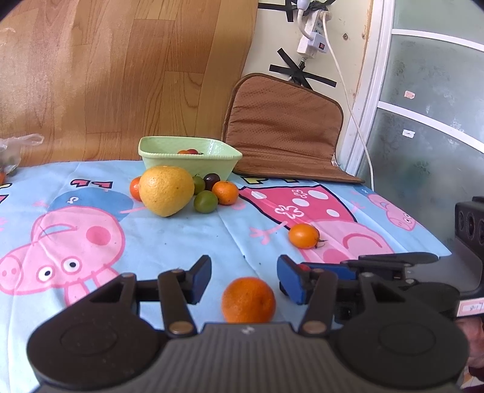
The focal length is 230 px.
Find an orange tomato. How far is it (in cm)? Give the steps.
Pixel: (303, 236)
Edge pixels: (304, 223), (304, 249)
Apparent size = 249 − 223 = 26 px
Physical size ≈ 3.0 cm
Depth = focal length × physical size ÷ apparent size = 230 × 3.0 ÷ 26 = 26.5 cm
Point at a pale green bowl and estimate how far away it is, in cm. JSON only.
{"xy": [169, 158], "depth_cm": 30.8}
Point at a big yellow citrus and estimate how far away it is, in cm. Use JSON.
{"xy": [166, 190], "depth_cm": 22.6}
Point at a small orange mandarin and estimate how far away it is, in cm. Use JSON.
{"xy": [248, 299], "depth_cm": 14.4}
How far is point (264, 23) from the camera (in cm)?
41.1
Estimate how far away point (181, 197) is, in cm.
24.0
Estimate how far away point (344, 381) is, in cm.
3.7
